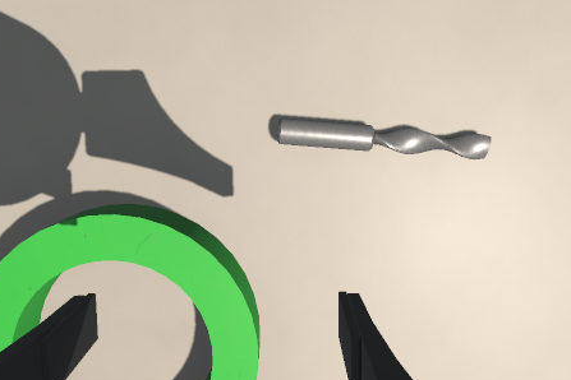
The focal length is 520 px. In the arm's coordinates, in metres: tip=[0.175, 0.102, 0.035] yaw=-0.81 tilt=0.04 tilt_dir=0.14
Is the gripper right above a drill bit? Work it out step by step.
Drill bit: pixel (365, 138)
Going straight down, the gripper lands at: (240, 235)
Gap right in the image: about 0.051 m
Gap up in the image: about 0.040 m
Image right, in the arm's axes = (cos(yaw), sin(yaw)) = (cos(-0.81), sin(-0.81)) = (0.689, -0.724)
Image up, in the arm's axes = (-sin(yaw), cos(yaw)) = (0.724, 0.689)
Move = gap right * image right + gap up * image up = 0.051 * (0.689, -0.724) + 0.040 * (0.724, 0.689) = (0.064, -0.009) m
New position = tip + move = (0.175, 0.102) + (0.064, -0.009) = (0.239, 0.093) m
Distance to move = sqrt(0.064^2 + (-0.009)^2) = 0.065 m
Lined up (within 0.02 m)? 0.065 >= 0.02, so no
